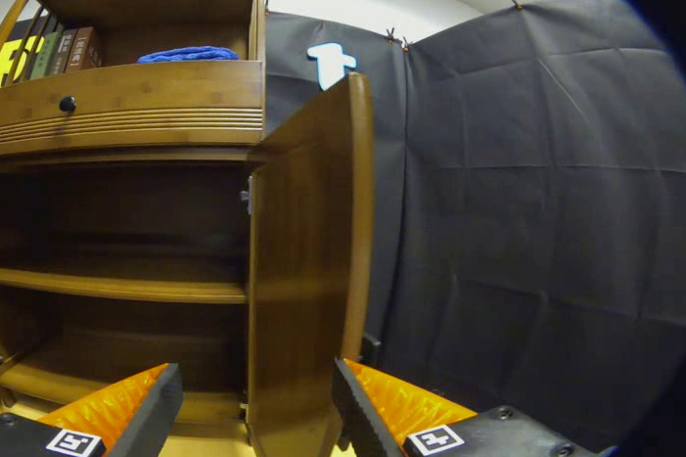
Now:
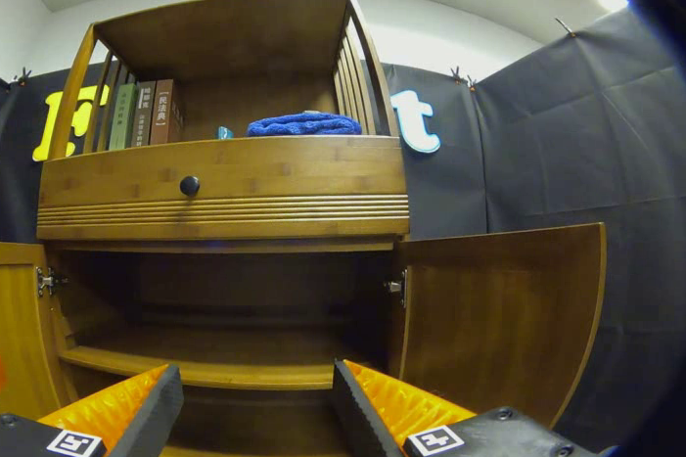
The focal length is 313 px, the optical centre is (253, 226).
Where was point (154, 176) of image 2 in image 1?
[43, 100]
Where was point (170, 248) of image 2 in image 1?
[50, 159]
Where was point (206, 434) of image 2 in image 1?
[105, 364]
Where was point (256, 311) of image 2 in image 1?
[152, 241]
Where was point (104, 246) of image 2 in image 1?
[2, 162]
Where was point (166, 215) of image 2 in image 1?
[48, 131]
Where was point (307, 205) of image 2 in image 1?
[162, 116]
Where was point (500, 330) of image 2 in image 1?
[298, 208]
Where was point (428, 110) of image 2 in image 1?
[351, 62]
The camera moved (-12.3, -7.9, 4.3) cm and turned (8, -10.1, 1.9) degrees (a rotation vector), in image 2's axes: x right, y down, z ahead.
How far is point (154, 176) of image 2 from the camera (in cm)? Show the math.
Same point in image 1: (43, 100)
Lens distortion: too large to triangulate
Depth ≈ 40.6 cm
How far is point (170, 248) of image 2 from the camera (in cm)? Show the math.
Same point in image 1: (50, 159)
Lens distortion: too large to triangulate
Depth ≈ 40.7 cm
